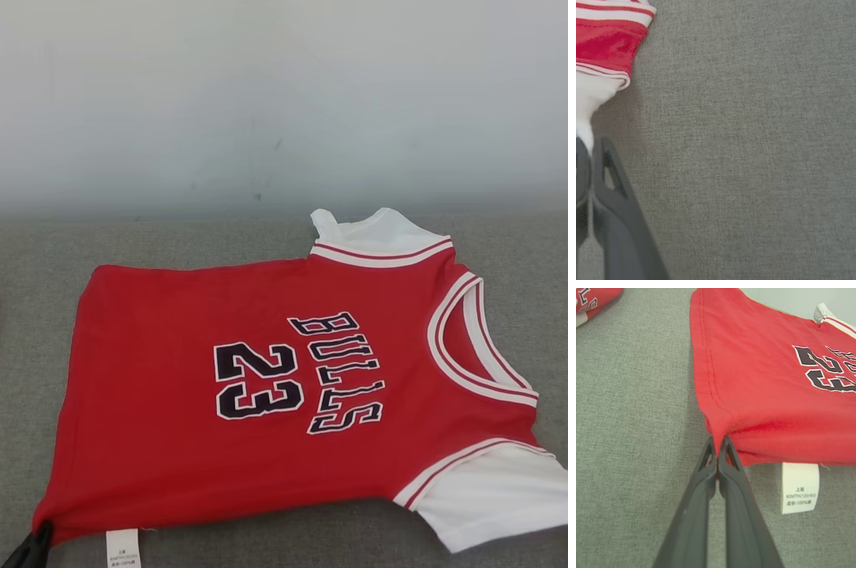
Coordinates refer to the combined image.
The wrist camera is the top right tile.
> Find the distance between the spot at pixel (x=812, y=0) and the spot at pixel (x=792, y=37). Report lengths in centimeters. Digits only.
3.3
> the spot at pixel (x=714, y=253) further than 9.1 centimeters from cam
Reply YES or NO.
YES
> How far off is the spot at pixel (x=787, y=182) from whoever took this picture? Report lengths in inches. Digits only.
7.7
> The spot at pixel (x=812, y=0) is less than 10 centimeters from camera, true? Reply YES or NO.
NO
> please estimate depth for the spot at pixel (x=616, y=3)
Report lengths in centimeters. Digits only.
22.7
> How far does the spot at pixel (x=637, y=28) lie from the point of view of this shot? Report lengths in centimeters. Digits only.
22.1
